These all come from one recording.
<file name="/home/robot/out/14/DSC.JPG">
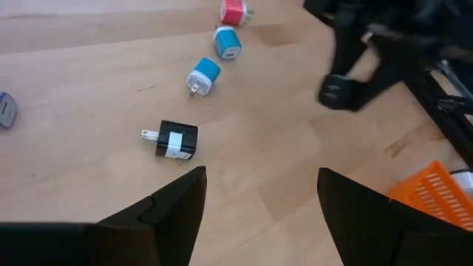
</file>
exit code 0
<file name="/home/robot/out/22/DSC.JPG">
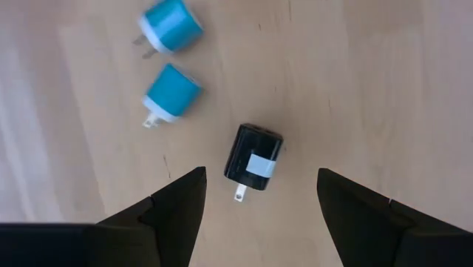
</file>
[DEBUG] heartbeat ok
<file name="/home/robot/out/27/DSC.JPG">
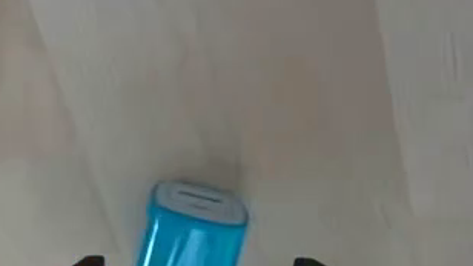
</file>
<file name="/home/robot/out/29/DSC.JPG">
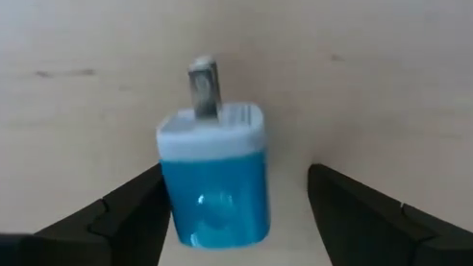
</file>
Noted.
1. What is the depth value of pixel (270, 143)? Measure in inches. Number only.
4.0
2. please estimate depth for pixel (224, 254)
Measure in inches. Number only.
4.5
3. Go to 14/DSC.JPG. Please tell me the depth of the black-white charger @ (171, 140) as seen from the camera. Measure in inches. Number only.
9.4
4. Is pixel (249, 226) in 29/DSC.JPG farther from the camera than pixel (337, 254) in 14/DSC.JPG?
No.
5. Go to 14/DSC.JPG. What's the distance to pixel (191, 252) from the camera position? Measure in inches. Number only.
3.4
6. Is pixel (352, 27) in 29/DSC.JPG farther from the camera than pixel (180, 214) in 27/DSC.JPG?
No.
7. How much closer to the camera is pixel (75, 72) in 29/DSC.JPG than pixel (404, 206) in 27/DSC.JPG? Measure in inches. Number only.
2.6
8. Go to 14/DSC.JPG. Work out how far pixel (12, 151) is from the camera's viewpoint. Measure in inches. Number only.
8.4
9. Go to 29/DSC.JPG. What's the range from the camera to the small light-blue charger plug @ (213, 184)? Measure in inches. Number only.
3.1
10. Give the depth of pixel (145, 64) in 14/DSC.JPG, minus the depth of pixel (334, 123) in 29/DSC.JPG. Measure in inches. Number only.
8.0
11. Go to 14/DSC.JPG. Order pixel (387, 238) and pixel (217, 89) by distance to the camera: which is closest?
pixel (387, 238)
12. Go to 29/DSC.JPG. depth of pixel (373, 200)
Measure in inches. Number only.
3.1
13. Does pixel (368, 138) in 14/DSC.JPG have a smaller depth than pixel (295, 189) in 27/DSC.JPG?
No.
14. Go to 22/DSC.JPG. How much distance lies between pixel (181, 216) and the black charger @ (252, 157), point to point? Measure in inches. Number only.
3.6
